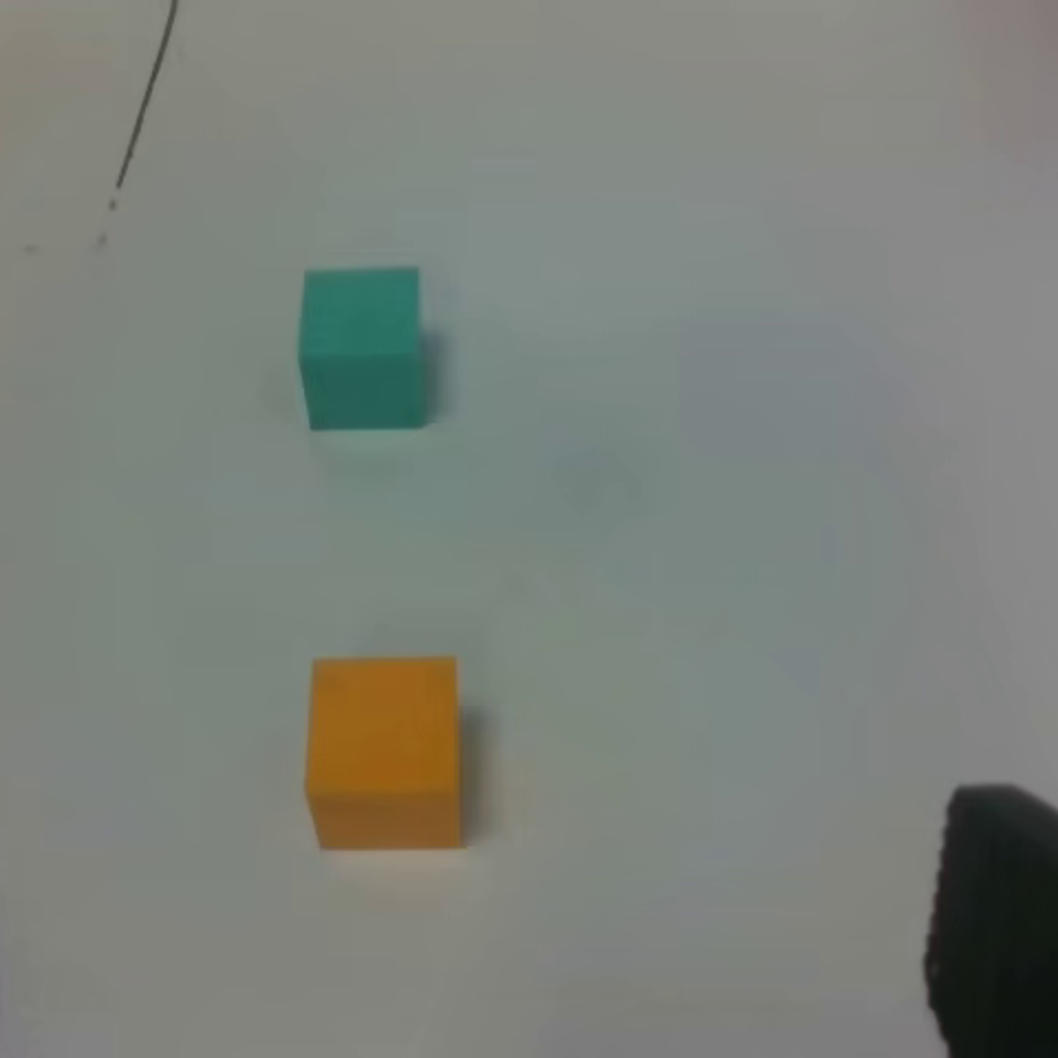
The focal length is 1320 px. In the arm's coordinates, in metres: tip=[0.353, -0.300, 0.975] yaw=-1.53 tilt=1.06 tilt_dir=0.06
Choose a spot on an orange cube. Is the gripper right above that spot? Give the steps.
Orange cube: at (386, 752)
Spot straight below the gripper: below the image
Gap right in the image ≈ -0.014 m
Gap up in the image ≈ 0.122 m
Image right, in the arm's axes = (cos(yaw), sin(yaw)) = (cos(-1.53), sin(-1.53)) = (0.041, -0.999)
Image up, in the arm's axes = (-sin(yaw), cos(yaw)) = (0.999, 0.041)
Move = gap right × image right + gap up × image up = -0.014 × (0.041, -0.999) + 0.122 × (0.999, 0.041) = (0.121, 0.019) m
Target = tip + move = (0.353, -0.300) + (0.121, 0.019) = (0.474, -0.281) m
Distance to move = √(0.121² + 0.019²) = 0.122 m
Lined up (within 0.02 m)? 0.122 ≥ 0.02, so no
